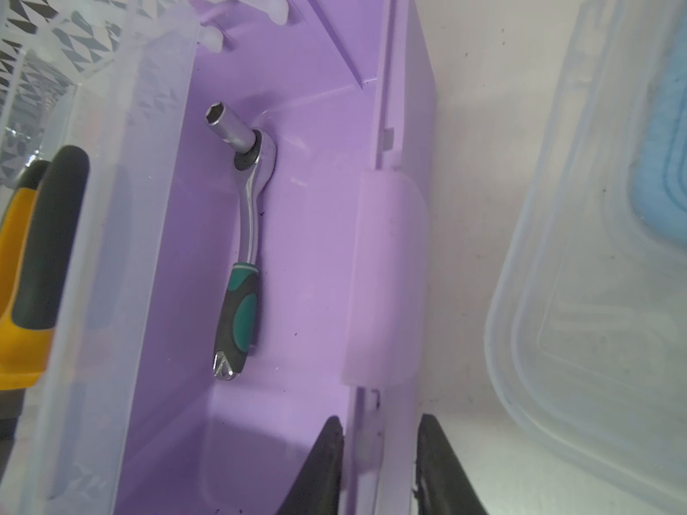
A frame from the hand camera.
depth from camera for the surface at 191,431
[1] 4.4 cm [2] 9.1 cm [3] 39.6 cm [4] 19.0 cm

4

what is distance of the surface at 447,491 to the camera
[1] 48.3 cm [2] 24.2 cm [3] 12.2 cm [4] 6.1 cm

4

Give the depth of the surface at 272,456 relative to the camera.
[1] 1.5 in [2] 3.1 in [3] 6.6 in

3

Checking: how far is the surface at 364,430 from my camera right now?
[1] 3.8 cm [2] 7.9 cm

2

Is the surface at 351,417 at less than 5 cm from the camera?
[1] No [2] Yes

1

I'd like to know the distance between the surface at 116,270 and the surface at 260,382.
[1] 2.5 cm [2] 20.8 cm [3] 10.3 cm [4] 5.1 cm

3

